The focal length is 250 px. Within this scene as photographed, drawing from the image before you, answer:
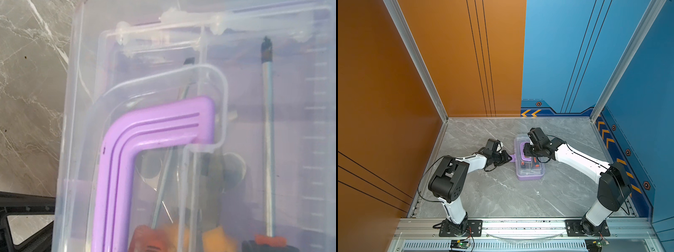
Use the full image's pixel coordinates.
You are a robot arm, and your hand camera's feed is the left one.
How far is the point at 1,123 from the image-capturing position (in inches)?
11.27

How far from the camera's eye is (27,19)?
305 millimetres

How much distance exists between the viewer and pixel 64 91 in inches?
10.78

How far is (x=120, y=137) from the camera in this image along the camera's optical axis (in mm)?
115

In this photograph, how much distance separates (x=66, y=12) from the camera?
29.3 cm

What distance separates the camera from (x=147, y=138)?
0.368ft

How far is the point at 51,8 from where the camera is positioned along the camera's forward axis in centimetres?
29.9

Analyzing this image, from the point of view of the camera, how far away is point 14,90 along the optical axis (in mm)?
290

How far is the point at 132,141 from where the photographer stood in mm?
114

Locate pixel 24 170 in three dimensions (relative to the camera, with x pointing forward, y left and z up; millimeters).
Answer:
(267, 172, -49)

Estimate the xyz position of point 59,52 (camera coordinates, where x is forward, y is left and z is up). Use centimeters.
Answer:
(28.5, 13.0, 8.1)

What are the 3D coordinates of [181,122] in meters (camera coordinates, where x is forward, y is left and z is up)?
(0.109, -0.005, 0.001)

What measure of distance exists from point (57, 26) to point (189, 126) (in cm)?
25.6
